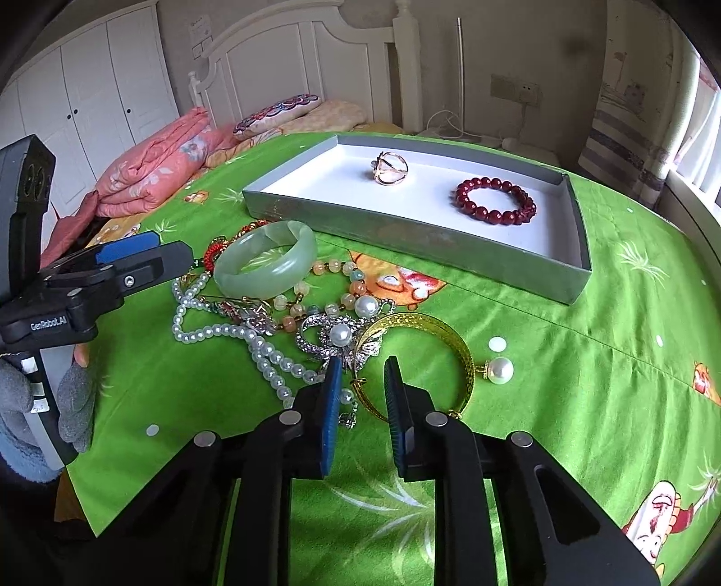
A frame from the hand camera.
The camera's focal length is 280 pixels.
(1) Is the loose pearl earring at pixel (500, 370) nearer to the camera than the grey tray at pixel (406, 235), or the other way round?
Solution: loose pearl earring
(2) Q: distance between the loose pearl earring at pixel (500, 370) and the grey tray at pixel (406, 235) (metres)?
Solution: 0.103
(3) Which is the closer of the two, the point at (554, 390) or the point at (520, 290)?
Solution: point at (554, 390)
